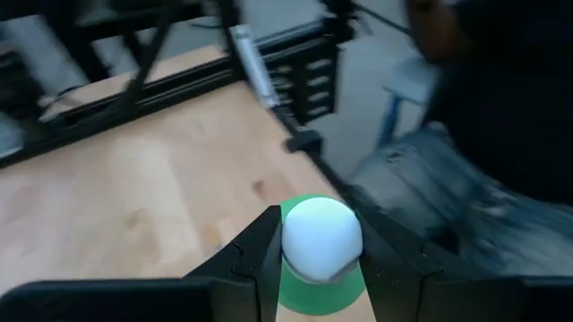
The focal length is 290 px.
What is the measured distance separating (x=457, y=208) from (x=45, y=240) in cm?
68.3

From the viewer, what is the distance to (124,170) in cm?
45.4

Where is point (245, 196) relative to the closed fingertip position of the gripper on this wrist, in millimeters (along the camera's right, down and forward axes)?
(-70, 26, 296)

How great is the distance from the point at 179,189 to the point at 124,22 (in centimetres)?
55.4

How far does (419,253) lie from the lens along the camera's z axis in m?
0.067

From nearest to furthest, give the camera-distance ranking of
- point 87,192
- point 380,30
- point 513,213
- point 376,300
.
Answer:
point 376,300 < point 87,192 < point 513,213 < point 380,30

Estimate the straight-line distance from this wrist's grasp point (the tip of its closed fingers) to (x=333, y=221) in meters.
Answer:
0.015

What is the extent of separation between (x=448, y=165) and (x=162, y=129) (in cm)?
56.3

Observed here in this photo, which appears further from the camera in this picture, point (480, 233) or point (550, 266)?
point (480, 233)

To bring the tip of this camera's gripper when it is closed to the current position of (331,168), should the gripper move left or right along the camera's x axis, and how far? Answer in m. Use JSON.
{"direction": "right", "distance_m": 0.053}

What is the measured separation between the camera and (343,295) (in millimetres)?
115

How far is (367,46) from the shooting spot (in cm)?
224.6

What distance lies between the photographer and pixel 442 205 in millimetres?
577

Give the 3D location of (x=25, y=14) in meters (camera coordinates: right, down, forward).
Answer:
(-0.591, -0.336, 0.647)

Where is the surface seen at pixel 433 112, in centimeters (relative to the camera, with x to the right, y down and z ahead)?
(33.0, -11.8, 65.7)

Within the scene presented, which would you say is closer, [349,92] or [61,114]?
[61,114]

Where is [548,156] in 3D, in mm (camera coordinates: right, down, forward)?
(424, -13, 468)

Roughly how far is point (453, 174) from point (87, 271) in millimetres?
632

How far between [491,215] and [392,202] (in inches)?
6.91

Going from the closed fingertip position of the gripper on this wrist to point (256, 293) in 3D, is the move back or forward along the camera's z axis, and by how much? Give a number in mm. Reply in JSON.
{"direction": "back", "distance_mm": 49}

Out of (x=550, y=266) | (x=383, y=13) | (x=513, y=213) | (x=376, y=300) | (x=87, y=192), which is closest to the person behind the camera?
(x=376, y=300)

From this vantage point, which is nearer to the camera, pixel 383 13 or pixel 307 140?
pixel 307 140

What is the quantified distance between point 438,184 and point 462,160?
0.070m

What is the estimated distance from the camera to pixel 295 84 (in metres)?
0.663

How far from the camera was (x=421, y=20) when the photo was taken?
555mm

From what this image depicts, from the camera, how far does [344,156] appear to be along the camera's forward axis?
1.517 m

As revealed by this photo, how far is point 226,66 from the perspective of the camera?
59.8cm
